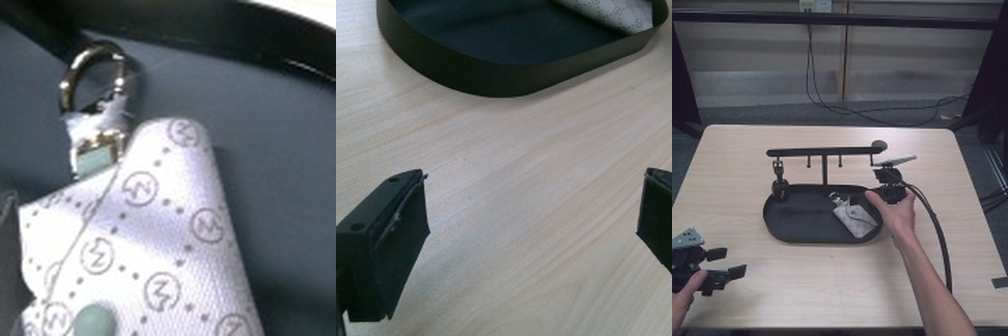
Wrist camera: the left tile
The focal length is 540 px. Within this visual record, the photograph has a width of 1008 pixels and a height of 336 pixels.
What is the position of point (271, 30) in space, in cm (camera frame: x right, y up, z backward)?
(2.5, 3.3, -13.0)

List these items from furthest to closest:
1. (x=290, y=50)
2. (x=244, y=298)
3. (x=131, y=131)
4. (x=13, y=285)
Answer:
(x=131, y=131) > (x=290, y=50) > (x=244, y=298) > (x=13, y=285)

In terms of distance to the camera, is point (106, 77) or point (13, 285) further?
point (106, 77)

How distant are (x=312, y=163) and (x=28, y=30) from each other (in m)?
0.095

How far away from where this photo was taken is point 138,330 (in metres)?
0.115

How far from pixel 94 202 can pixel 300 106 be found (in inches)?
2.30

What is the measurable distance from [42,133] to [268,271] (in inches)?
3.37

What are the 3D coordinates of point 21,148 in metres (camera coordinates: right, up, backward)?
(-0.049, 0.006, -0.176)

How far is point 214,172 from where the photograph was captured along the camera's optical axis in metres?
0.128

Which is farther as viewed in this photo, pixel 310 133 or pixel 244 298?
pixel 310 133

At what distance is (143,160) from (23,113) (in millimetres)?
71

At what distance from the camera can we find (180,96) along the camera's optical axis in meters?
0.156

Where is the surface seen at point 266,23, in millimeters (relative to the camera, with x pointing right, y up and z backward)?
(23, 34, -128)

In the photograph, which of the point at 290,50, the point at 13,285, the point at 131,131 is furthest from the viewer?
the point at 131,131

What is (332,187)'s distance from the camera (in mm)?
132

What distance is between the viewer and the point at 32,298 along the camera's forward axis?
4.87 inches

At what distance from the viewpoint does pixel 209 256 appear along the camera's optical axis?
117 millimetres

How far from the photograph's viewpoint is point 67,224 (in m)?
0.130

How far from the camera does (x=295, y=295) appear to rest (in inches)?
5.09

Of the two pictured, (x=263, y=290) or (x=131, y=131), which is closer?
(x=263, y=290)

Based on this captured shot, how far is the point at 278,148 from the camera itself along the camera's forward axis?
14.0 cm

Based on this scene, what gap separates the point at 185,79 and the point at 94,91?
3.1 centimetres
